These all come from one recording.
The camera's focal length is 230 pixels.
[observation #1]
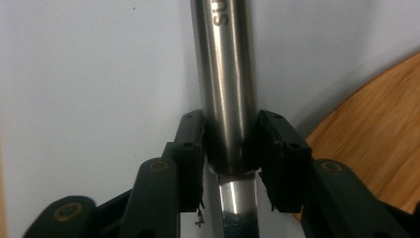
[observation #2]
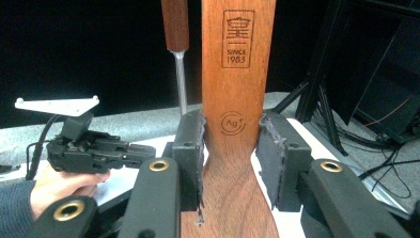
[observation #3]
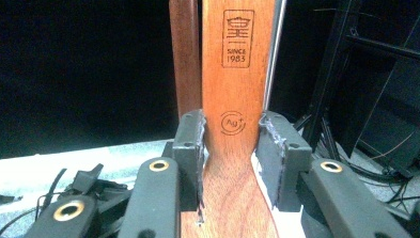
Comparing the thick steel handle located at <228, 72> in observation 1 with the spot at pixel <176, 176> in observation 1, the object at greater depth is the thick steel handle located at <228, 72> in observation 1.
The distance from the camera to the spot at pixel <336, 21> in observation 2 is 117.1 centimeters.
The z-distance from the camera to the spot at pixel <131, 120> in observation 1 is 14.5 centimeters.
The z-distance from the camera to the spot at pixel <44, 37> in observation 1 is 13.3 centimeters.
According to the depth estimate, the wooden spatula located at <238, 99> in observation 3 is 8.9 centimeters from the camera.
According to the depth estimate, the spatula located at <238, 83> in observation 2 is 8.5 centimeters from the camera.
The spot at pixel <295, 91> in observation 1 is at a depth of 13.2 centimeters.
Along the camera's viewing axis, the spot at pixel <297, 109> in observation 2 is 157.1 centimeters out.
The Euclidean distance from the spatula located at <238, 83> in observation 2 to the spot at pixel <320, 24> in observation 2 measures 148.6 centimeters.
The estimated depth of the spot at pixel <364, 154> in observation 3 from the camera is 150.5 centimeters.
